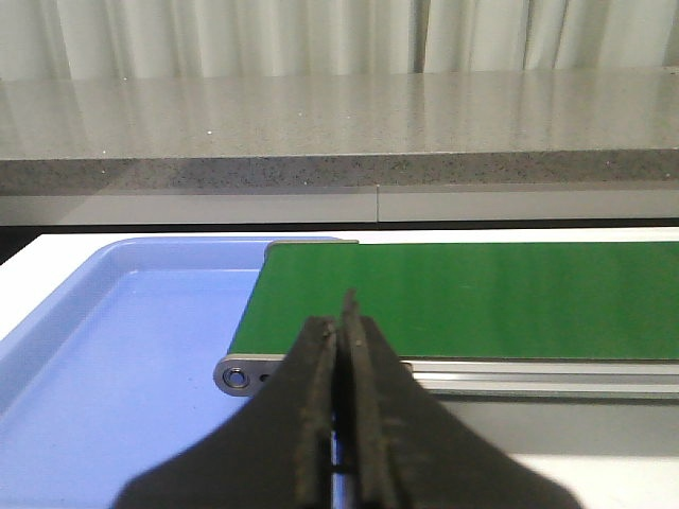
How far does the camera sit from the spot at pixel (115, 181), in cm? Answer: Approx. 61.2 cm.
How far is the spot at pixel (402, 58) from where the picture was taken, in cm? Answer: Approx. 112.3 cm.
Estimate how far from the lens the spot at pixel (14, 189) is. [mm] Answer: Approx. 622 mm.
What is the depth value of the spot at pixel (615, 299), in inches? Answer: Approx. 13.7 in.
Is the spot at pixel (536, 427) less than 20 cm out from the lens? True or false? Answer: False.
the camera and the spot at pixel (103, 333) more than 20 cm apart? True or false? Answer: True.
